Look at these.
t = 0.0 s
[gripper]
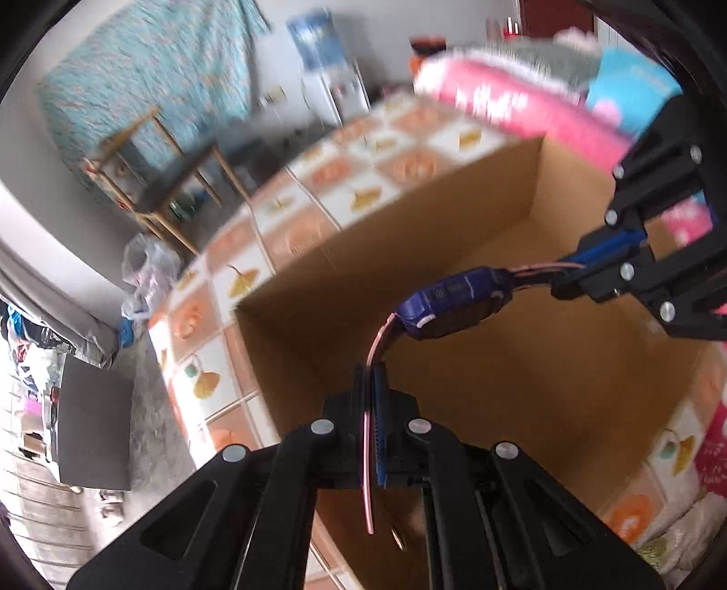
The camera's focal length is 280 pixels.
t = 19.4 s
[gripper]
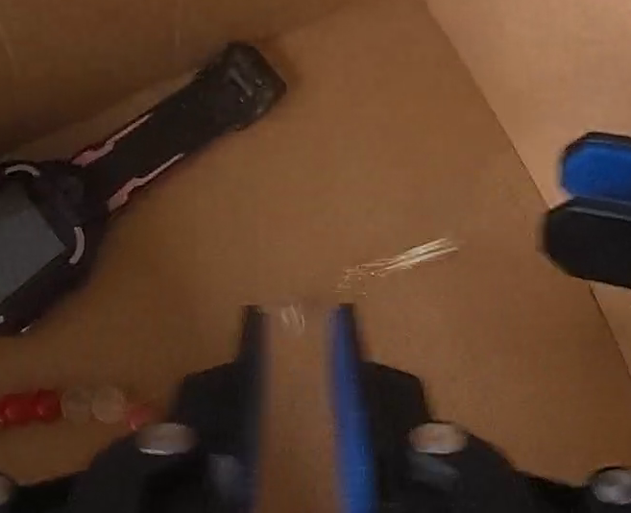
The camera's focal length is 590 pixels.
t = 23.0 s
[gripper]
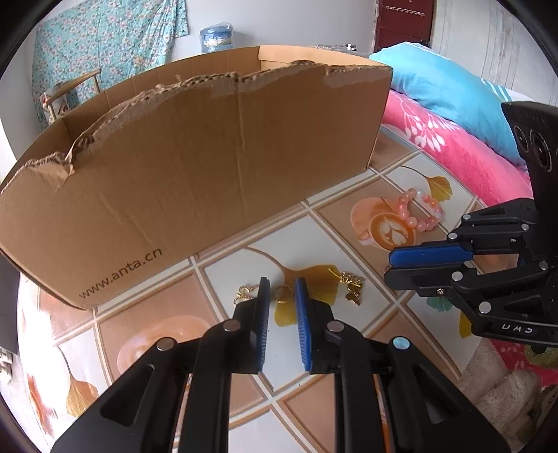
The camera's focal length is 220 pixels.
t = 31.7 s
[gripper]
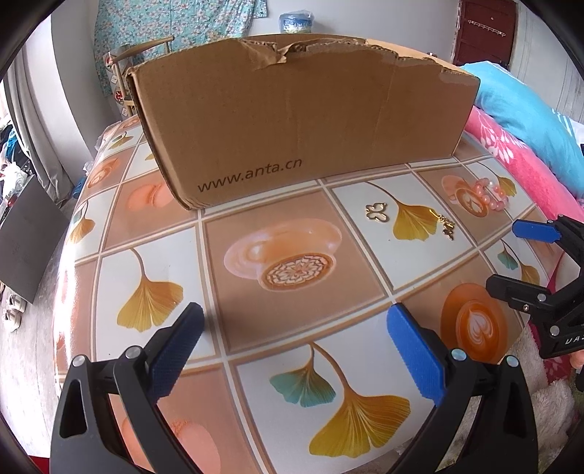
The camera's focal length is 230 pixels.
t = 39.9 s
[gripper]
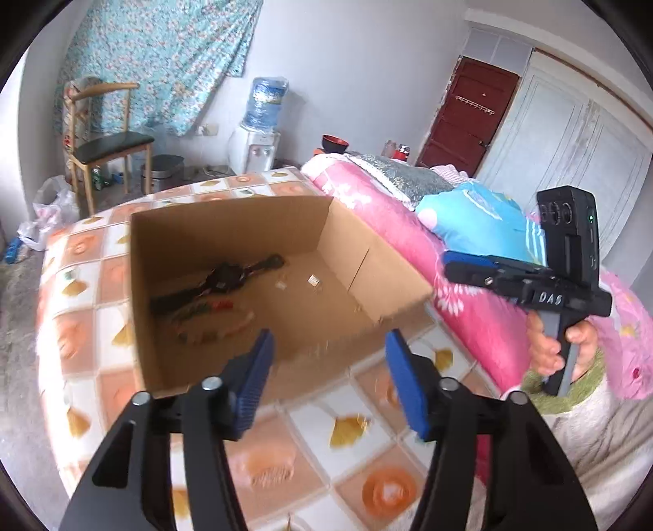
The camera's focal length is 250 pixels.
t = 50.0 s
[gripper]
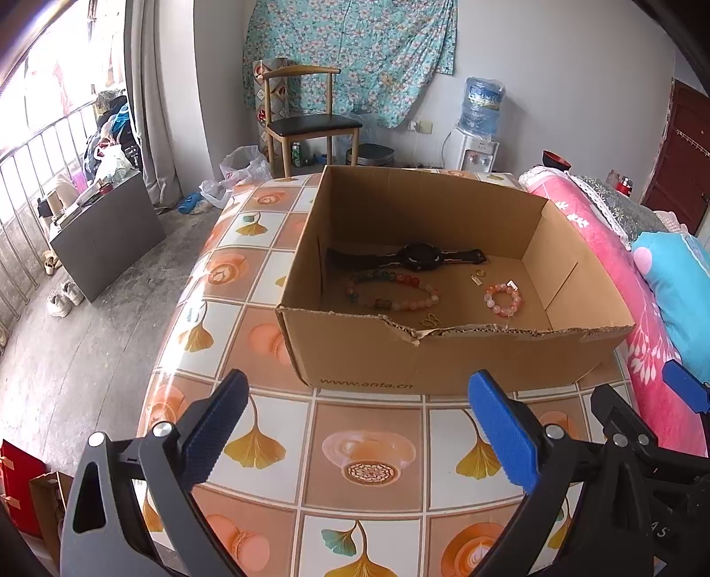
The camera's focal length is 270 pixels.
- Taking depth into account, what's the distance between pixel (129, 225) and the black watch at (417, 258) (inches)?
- I get 51.3 in.
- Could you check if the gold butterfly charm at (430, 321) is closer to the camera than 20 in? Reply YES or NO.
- YES.
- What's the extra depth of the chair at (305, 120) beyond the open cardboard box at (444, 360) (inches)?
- by 37.9 in
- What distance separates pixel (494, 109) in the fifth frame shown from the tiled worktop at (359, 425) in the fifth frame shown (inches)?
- 117.1 in
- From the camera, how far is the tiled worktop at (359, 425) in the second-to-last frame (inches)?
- It's 9.6 in away.
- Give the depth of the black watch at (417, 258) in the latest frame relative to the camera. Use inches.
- 12.8 in.
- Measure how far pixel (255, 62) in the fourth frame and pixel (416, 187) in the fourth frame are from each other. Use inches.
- roughly 6.3 in
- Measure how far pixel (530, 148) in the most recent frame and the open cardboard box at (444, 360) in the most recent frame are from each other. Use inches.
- About 84.1 in.
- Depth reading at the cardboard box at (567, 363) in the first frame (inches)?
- 7.7 in.
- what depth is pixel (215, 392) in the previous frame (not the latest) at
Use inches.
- I'd say 2.7 in.
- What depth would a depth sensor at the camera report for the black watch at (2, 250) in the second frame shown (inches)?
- The depth is 5.7 in.
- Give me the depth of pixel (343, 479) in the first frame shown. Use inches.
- Roughly 2.6 in from the viewpoint.
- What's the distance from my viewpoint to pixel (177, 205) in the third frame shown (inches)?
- It's about 4.1 in away.
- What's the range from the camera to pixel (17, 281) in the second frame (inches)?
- Somewhere near 5.7 in.
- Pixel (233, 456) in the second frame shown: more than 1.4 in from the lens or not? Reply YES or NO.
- YES.
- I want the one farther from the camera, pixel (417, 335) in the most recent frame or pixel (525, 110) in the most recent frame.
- Farther: pixel (525, 110) in the most recent frame
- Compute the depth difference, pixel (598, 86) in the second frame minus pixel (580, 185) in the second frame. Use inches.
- The gap is 2.4 in.
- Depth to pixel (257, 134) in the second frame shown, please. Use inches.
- It's about 7.2 in away.
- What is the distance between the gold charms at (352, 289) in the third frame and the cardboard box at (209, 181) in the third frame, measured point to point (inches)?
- I get 4.2 in.
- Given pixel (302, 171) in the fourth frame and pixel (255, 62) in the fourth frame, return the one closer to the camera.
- Pixel (255, 62) in the fourth frame.
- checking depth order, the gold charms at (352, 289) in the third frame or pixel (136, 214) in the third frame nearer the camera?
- That's pixel (136, 214) in the third frame.
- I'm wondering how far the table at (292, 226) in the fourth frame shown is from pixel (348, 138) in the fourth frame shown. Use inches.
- It comes to 3.1 in.
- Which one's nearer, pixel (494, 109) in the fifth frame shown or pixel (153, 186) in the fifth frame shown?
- Pixel (153, 186) in the fifth frame shown is in front.
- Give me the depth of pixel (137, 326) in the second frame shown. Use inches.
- Maybe 6.5 in.
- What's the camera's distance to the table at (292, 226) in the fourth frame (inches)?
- It's roughly 5.8 in from the lens.
